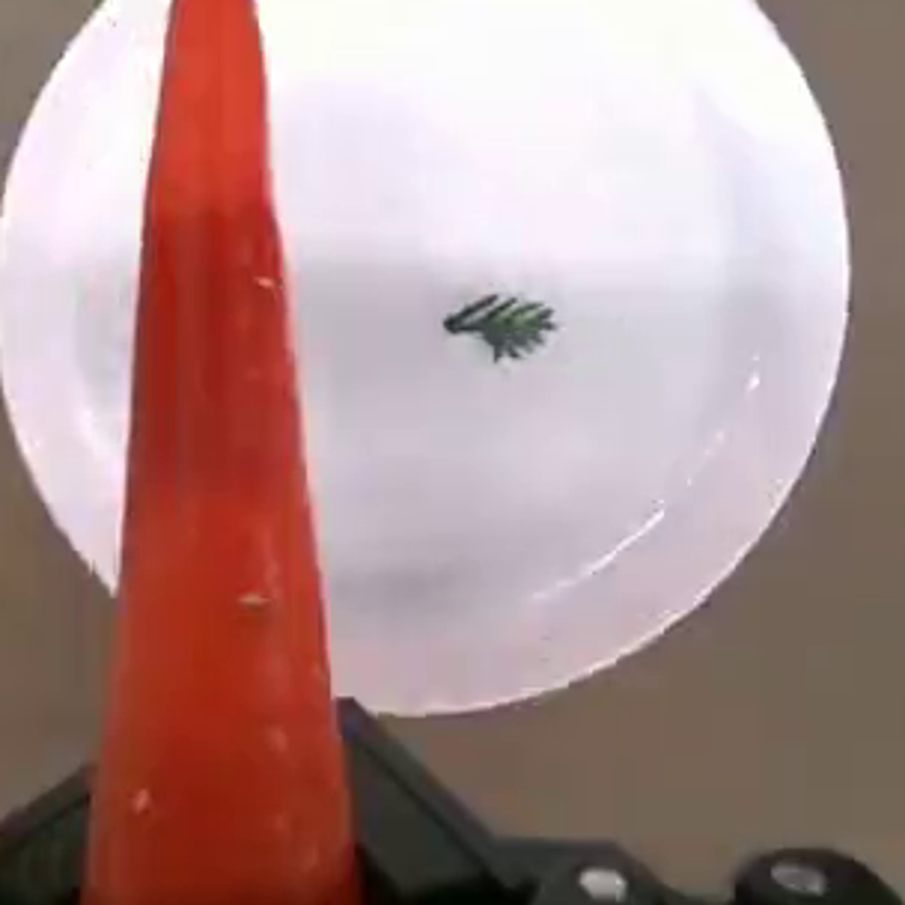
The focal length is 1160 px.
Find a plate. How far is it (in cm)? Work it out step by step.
Position in the image: (558, 180)
Edges: (42, 89), (811, 448)
Size in pixels = √((811 − 42)² + (448 − 89)²) = 849 px
Actual size ≈ 18.7 cm
Distance = focal length × actual size / size in pixels = 1160 × 18.7 / 849 = 25.6 cm
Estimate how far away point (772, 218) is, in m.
0.257
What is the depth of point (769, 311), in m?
0.263
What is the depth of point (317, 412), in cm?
26.0
